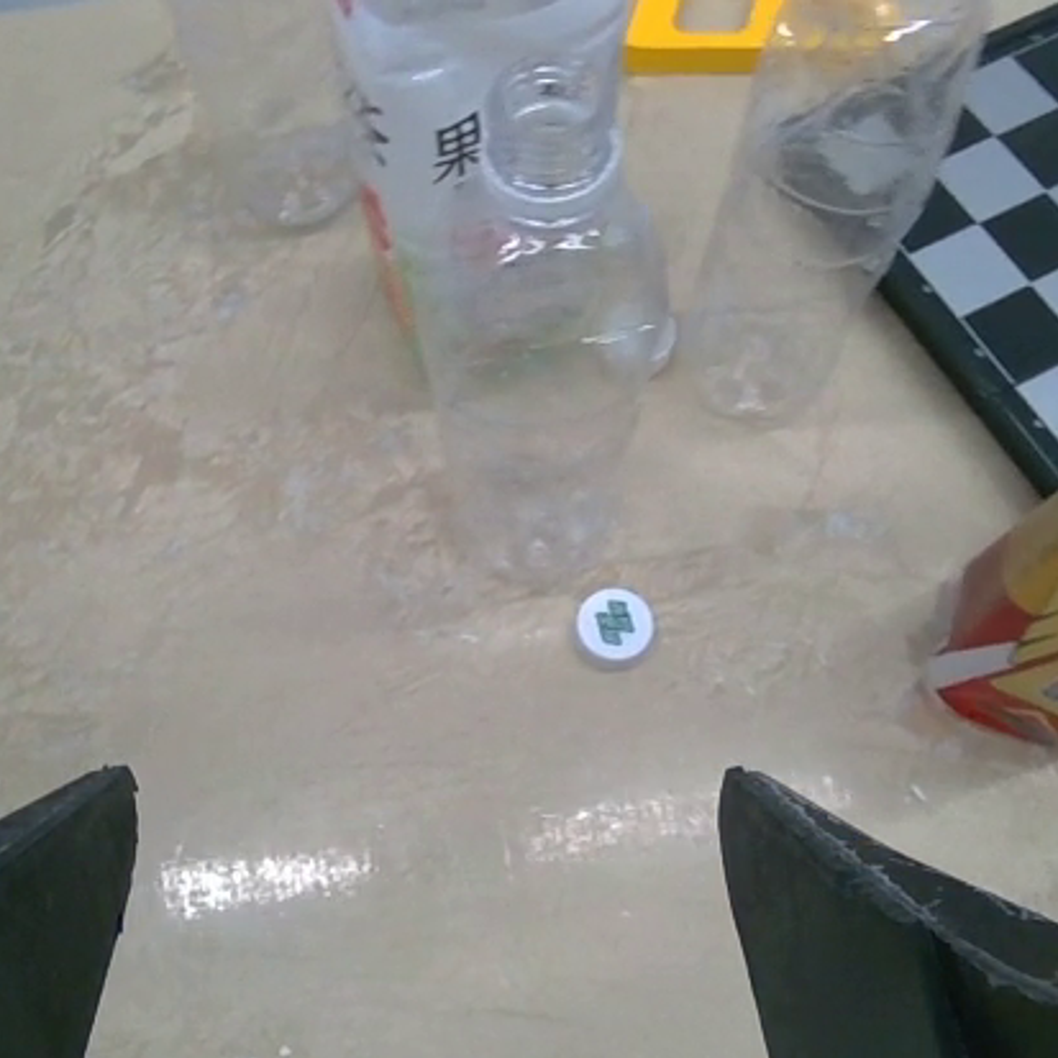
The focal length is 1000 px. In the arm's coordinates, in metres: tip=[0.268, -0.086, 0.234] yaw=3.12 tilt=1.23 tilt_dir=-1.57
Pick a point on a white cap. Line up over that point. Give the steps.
White cap: pixel (613, 616)
Spot straight below the gripper: (480, 926)
Gap right in the image ≈ 0.051 m
Gap up in the image ≈ 0.111 m
Image right, in the arm's axes = (cos(yaw), sin(yaw)) = (cos(3.12), sin(3.12)) = (-1.000, 0.022)
Image up, in the arm's axes = (-sin(yaw), cos(yaw)) = (-0.022, -1.000)
Move = gap right × image right + gap up × image up = 0.051 × (-1.000, 0.022) + 0.111 × (-0.022, -1.000) = (-0.053, -0.110) m
Target = tip + move = (0.268, -0.086) + (-0.053, -0.110) = (0.215, -0.196) m
Length of the move = √((-0.053)² + (-0.110)²) = 0.122 m
Already lined up (within 0.02 m)? 0.122 ≥ 0.02, so no
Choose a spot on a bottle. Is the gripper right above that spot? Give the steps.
Bottle: pixel (859, 83)
Spot straight below the gripper: (480, 926)
Gap right in the image ≈ 0.110 m
Gap up in the image ≈ 0.204 m
Image right, in the arm's axes = (cos(yaw), sin(yaw)) = (cos(3.12), sin(3.12)) = (-1.000, 0.022)
Image up, in the arm's axes = (-sin(yaw), cos(yaw)) = (-0.022, -1.000)
Move = gap right × image right + gap up × image up = 0.110 × (-1.000, 0.022) + 0.204 × (-0.022, -1.000) = (-0.114, -0.202) m
Target = tip + move = (0.268, -0.086) + (-0.114, -0.202) = (0.154, -0.288) m
Length of the move = √((-0.114)² + (-0.202)²) = 0.232 m
Lined up (within 0.02 m)? 0.232 ≥ 0.02, so no
